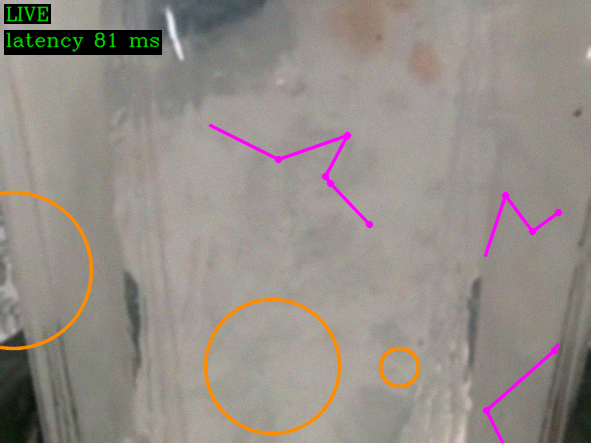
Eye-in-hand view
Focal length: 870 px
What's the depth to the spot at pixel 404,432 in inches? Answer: 3.7 inches
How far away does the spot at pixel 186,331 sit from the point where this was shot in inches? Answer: 4.0 inches
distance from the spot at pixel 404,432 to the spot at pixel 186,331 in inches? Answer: 1.1 inches
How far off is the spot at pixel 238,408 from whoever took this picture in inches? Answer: 3.8 inches
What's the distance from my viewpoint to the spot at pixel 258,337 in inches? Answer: 4.0 inches
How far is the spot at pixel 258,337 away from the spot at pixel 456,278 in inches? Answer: 0.9 inches
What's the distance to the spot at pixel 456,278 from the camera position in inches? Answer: 3.9 inches
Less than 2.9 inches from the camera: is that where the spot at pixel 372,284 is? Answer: no
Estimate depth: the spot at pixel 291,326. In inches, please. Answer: 4.0 inches
